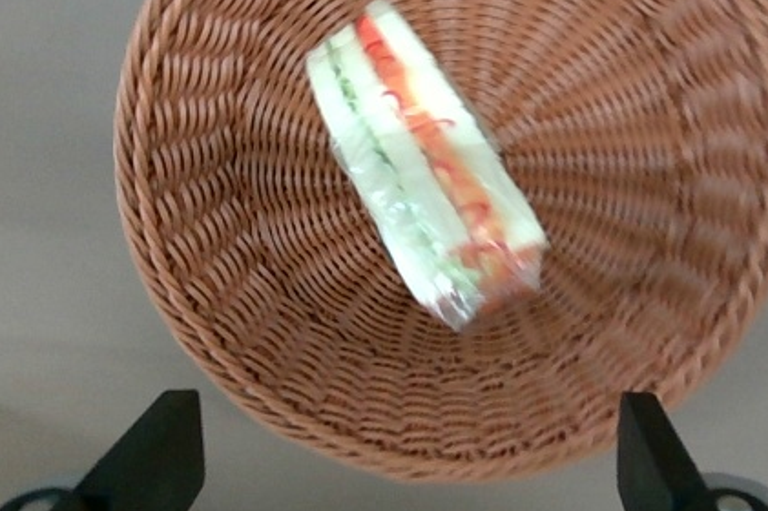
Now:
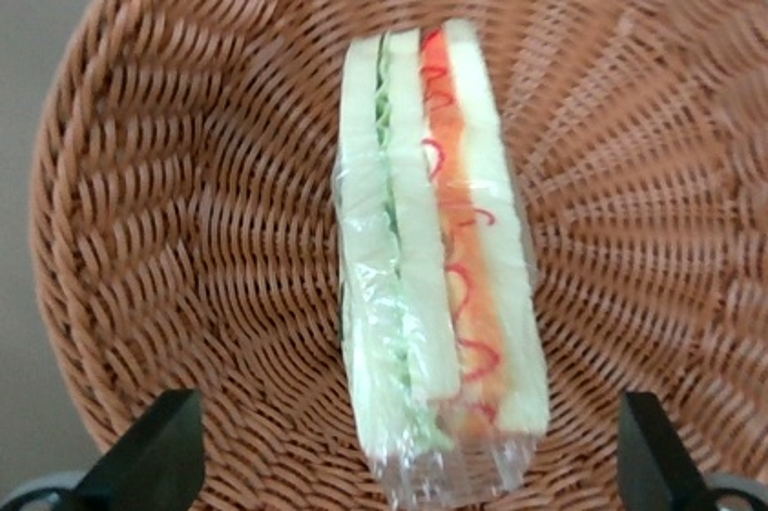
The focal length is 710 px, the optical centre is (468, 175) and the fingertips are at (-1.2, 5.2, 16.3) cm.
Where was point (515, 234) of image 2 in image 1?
[471, 124]
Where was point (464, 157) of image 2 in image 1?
[415, 91]
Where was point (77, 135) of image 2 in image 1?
[149, 212]
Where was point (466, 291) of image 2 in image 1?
[450, 175]
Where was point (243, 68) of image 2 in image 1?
[242, 114]
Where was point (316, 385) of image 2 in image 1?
[408, 324]
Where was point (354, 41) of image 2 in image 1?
[308, 54]
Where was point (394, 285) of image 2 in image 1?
[399, 195]
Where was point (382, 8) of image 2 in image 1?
[317, 21]
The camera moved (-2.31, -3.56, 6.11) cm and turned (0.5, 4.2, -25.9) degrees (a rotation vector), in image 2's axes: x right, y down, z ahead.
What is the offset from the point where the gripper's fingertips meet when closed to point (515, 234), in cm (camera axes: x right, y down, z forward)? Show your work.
Match in image 1: (471, 124)
Lens distortion: small
With the camera's turn undone = (471, 124) rotated by (-0.5, -4.2, 25.9) degrees = (441, 125)
Parallax in y = 125 - 234 = -109 px
Pixels from centre = 125 - 175 = -50 px
Depth = (focal length · move down - pixels from centre · move ahead) / parallax = (710 · (-3.56) - (-50) · 6.11) / (-109) = (-2527.6 - (-305.5)) / (-109) = -2222.1 / (-109) = 20.4 cm
Right of the camera = (x - centre x) · depth / focal length = (515 - 468) · 20.4 / 710 = 1.4 cm
Down from the camera = (y - centre y) · depth / focal length = (234 - 175) · 20.4 / 710 = 1.7 cm
From the fingertips = (right, down, depth) - fingertips = (1.4, 1.7, 20.4) - (-1.2, 5.2, 16.3) = (2.6, -3.5, 4.1) cm
Between the fingers? no
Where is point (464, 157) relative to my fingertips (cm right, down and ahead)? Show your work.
Match in image 1: (415, 91)
Lens distortion: small
With the camera's turn undone = (415, 91) rotated by (-0.5, -4.2, 25.9) degrees = (405, 70)
Parallax in y = 70 - 157 = -87 px
Pixels from centre = 70 - 175 = -105 px
Depth = (focal length · move down - pixels from centre · move ahead) / parallax = (710 · (-3.56) - (-105) · 6.11) / (-87) = (-2527.6 - (-641.55)) / (-87) = -1886.05 / (-87) = 21.7 cm
Right of the camera = (x - centre x) · depth / focal length = (464 - 468) · 21.7 / 710 = -0.1 cm
Down from the camera = (y - centre y) · depth / focal length = (157 - 175) · 21.7 / 710 = -0.6 cm
From the fingertips = (right, down, depth) - fingertips = (-0.1, -0.6, 21.7) - (-1.2, 5.2, 16.3) = (1.1, -5.8, 5.4) cm
Between the fingers? no
